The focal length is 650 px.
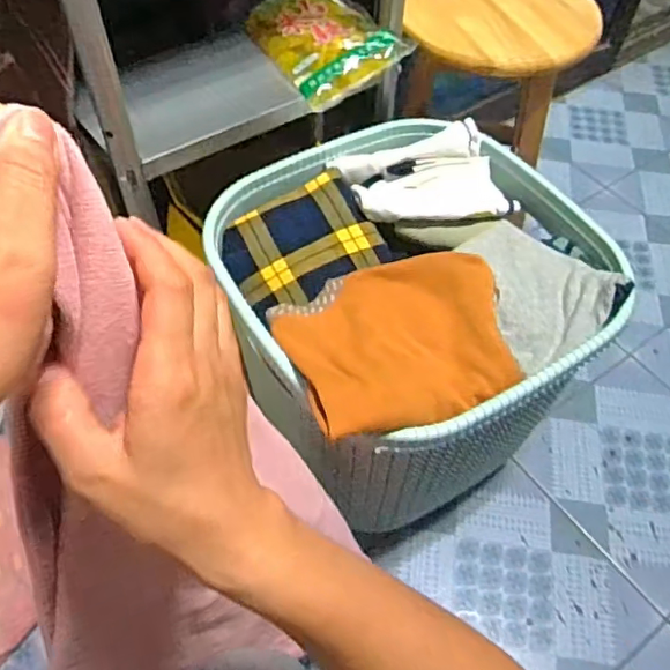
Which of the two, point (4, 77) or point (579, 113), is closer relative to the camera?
point (4, 77)

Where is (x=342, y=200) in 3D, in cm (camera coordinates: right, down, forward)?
(0.9, -15.6, 75.4)

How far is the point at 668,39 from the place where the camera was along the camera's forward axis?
5.099 ft

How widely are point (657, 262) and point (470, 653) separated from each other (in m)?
1.06

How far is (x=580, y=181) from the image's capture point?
130.9cm

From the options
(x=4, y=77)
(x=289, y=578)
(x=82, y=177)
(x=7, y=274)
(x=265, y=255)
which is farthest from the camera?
(x=265, y=255)

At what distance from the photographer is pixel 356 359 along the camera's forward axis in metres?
0.62

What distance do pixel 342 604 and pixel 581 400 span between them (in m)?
0.82

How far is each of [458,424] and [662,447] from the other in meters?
0.56

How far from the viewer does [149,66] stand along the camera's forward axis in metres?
0.79

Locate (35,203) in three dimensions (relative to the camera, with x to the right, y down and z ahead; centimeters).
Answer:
(-9.5, -4.2, 20.7)

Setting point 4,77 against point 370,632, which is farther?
point 4,77

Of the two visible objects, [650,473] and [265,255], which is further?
[650,473]

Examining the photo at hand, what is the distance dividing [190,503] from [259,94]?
2.003 feet

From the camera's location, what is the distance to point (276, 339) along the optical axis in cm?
63.9

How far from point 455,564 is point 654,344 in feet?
1.71

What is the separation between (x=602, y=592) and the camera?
2.847 ft

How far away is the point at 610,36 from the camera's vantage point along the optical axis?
147.9 cm

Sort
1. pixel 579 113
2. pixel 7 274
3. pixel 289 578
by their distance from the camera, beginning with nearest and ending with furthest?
1. pixel 7 274
2. pixel 289 578
3. pixel 579 113

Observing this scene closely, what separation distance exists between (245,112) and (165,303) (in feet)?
1.78

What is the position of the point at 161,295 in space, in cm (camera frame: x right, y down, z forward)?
(-7.1, -1.6, 26.4)

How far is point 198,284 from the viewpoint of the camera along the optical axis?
284 millimetres

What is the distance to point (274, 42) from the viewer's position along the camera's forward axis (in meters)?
0.80
